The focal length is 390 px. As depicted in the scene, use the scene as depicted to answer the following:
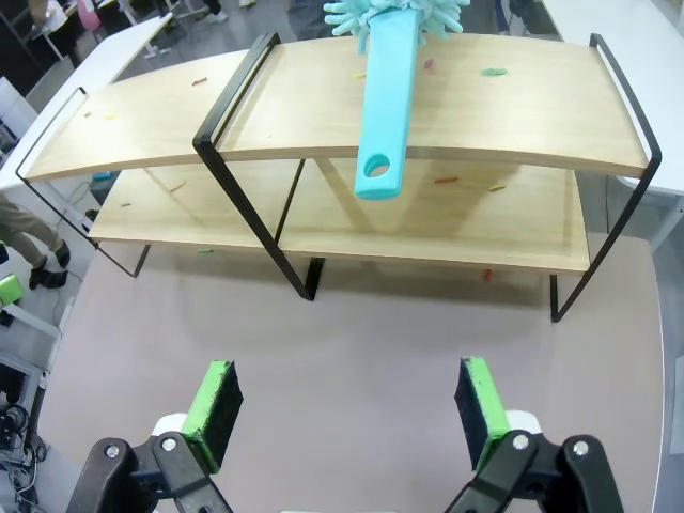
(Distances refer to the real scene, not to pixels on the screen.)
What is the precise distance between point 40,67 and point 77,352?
19.583ft

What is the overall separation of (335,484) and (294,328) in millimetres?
256

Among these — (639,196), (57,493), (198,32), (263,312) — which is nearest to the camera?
(639,196)

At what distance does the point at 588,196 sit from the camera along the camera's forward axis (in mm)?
1474

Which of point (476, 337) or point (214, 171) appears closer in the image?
point (214, 171)

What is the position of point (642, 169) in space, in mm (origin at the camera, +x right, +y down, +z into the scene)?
(248, -78, 243)

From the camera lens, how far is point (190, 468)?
3.09 inches

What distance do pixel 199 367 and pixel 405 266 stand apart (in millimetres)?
393

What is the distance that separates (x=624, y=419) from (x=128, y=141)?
2.551ft

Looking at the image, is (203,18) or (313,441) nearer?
(313,441)

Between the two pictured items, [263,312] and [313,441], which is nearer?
[313,441]

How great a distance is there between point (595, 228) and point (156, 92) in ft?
5.378

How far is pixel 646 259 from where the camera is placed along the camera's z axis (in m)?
0.527

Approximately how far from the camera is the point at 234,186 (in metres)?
0.385

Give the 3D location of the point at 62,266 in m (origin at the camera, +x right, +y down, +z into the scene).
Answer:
(-1.841, 0.014, 2.083)

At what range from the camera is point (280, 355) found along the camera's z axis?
1.982 ft

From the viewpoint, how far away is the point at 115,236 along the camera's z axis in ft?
1.965

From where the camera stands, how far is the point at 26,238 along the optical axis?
188.2 centimetres

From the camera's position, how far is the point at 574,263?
39.9 cm

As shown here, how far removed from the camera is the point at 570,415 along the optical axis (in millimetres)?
458

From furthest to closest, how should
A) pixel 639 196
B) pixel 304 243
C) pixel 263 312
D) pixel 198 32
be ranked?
pixel 198 32 > pixel 263 312 > pixel 304 243 > pixel 639 196

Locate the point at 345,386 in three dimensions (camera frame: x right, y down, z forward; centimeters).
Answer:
(0.6, 18.2, 55.8)

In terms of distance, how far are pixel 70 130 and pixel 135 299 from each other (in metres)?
0.375
